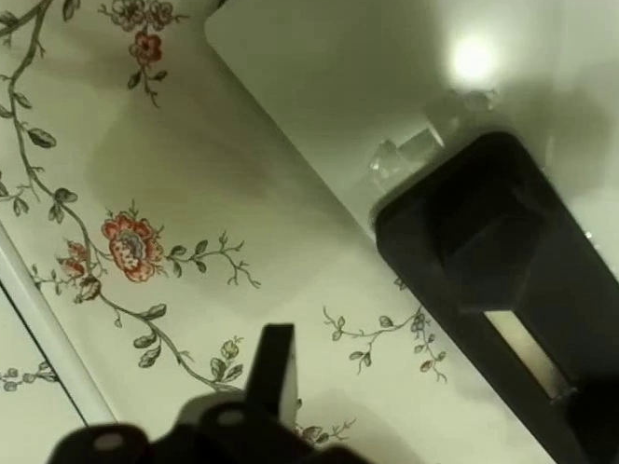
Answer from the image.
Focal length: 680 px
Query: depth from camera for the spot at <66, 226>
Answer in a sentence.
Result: The camera is separated from the spot at <66, 226> by 26.3 cm.
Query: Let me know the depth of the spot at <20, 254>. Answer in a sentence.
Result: The z-distance from the camera to the spot at <20, 254> is 26.9 cm.
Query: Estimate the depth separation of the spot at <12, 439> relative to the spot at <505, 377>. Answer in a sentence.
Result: How much farther the spot at <12, 439> is than the spot at <505, 377> from the camera: 4.0 cm.
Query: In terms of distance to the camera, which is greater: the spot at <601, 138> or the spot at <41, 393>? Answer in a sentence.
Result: Between the spot at <41, 393> and the spot at <601, 138>, the one that lies farther from the camera is the spot at <41, 393>.
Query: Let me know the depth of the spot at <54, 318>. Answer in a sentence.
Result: In camera coordinates, the spot at <54, 318> has a depth of 27.9 cm.
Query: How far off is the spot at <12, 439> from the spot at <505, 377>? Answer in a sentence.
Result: Measured point to point, the spot at <505, 377> and the spot at <12, 439> are 21.3 cm apart.
